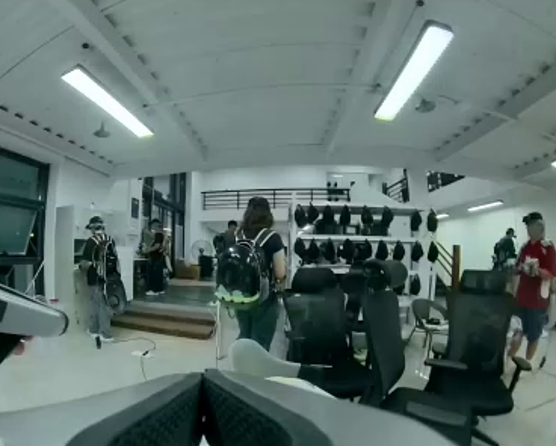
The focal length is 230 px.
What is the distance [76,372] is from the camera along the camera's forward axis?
4.320ft

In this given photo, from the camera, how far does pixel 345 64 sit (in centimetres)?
202.7

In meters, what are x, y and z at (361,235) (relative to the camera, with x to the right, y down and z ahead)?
(1.118, 0.144, 3.148)

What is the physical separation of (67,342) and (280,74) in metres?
3.92

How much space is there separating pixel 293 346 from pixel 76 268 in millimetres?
2935

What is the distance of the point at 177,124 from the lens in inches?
99.93

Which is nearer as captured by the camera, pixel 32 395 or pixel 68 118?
pixel 32 395

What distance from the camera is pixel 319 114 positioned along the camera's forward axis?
288.4 centimetres

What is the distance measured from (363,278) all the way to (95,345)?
326.7cm

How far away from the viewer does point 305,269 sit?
1.90 metres

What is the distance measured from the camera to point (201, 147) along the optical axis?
3.43 meters

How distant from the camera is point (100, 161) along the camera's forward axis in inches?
125.82

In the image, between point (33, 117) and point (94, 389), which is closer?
point (94, 389)

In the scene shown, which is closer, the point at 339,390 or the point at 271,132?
the point at 339,390

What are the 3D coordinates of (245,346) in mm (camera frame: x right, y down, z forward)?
(-130, 590, 996)

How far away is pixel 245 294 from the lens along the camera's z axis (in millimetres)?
1354

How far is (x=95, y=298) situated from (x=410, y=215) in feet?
14.23

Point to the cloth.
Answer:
(295,383)
